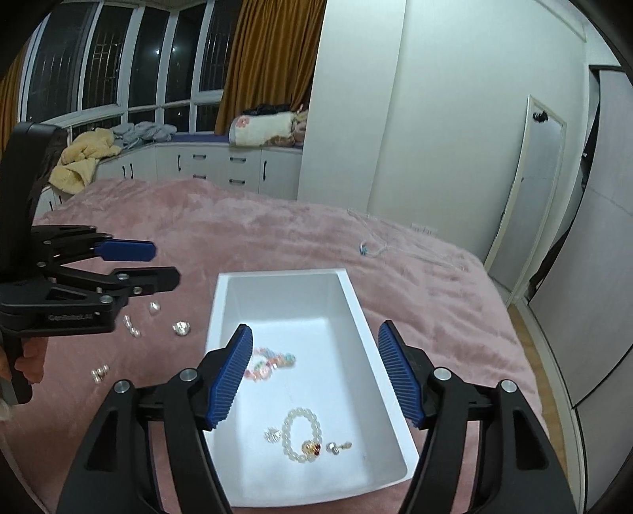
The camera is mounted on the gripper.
- viewer distance to the white tray located at (222, 300): 29 cm
- Euclidean the white tray located at (222, 300)–pixel (207, 67): 265 cm
- direct distance pixel (493, 171)–pixel (450, 327): 115 cm
- distance camera to pixel (467, 248): 129 cm
- lens-to-pixel (251, 110) distance: 142 cm
- camera distance pixel (182, 116) minus pixel (207, 67): 32 cm
- additional distance pixel (493, 171) beyond pixel (450, 327): 63 cm
